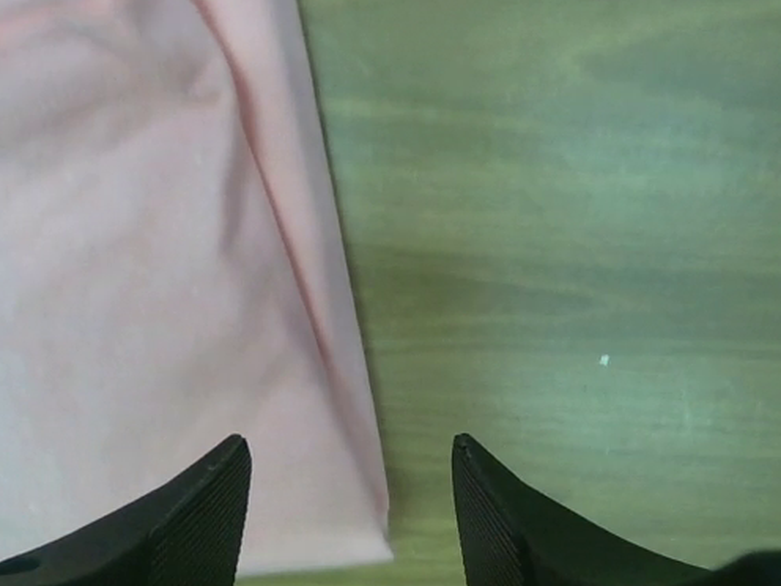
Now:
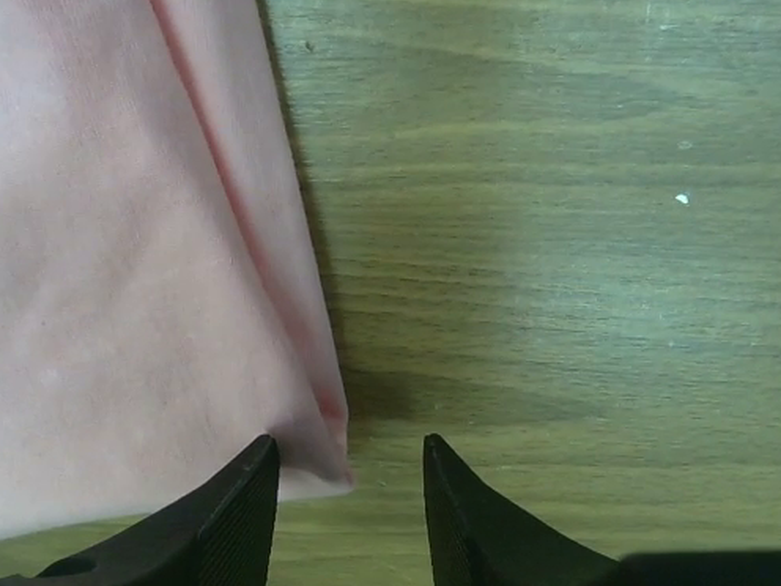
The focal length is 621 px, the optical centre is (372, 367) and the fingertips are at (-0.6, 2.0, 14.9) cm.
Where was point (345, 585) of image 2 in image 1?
out of view
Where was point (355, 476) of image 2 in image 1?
[393, 547]
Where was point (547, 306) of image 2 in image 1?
[523, 427]
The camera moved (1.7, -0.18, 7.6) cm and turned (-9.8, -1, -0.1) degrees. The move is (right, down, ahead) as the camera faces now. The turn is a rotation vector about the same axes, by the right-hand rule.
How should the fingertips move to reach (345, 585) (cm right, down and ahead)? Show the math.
In image 1: out of view, so can't triangulate
Depth by eye ≈ 19.3 cm
Right of the camera = (x - centre x) · depth / focal length = (345 - 372) · 19.3 / 621 = -0.8 cm
Down from the camera = (y - centre y) · depth / focal length = (585 - 367) · 19.3 / 621 = 6.8 cm
Offset = (right, down, depth) - fingertips = (-0.8, 6.8, 19.3) - (-0.6, 2.0, 14.9) = (-0.2, 4.8, 4.4) cm
Between the fingers? no
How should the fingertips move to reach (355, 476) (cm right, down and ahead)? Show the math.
In image 1: (393, 547)
Lens distortion: small
With the camera's turn undone = (393, 547) rotated by (9.8, 1, 0.1) degrees = (403, 436)
Disparity in x = 403 - 355 = 48 px
Pixels from centre = 403 - 372 = 31 px
Depth = (focal length · move right - pixels from centre · move ahead) / disparity = (621 · 1.7 - 31 · 7.6) / 48 = (1055.7 - 235.6) / 48 = 820.1 / 48 = 17.1 cm
Right of the camera = (x - centre x) · depth / focal length = (355 - 372) · 17.1 / 621 = -0.5 cm
Down from the camera = (y - centre y) · depth / focal length = (476 - 367) · 17.1 / 621 = 3.0 cm
Offset = (right, down, depth) - fingertips = (-0.5, 3.0, 17.1) - (-0.6, 2.0, 14.9) = (0.1, 1.0, 2.2) cm
Between the fingers? no
